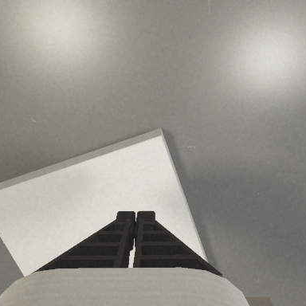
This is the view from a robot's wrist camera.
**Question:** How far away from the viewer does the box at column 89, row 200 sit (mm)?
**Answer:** 236

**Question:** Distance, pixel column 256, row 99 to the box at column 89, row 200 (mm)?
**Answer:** 163

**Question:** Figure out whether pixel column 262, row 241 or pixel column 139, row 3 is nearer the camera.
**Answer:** pixel column 139, row 3

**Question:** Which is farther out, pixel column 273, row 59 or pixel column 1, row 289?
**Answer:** pixel column 1, row 289

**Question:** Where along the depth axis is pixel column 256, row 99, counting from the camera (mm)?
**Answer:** 235

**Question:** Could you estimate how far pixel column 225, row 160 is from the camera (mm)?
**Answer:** 252

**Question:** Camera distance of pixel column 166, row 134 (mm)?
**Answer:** 246

